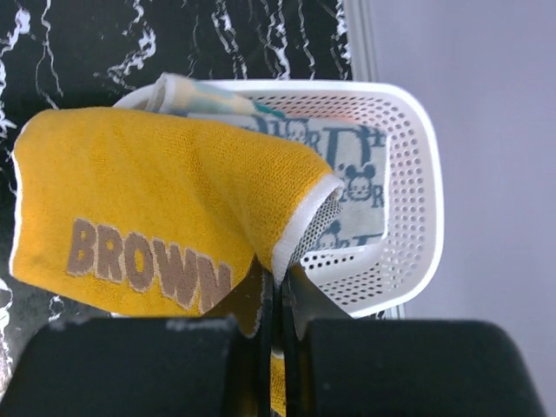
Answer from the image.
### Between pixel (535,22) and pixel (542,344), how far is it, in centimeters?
Roughly 32.4 cm in a straight line.

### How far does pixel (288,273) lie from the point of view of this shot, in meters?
The depth is 0.112 m.

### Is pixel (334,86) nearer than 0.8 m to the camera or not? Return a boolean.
True

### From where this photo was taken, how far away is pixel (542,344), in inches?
14.2 in.

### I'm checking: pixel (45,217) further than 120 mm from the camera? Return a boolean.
True

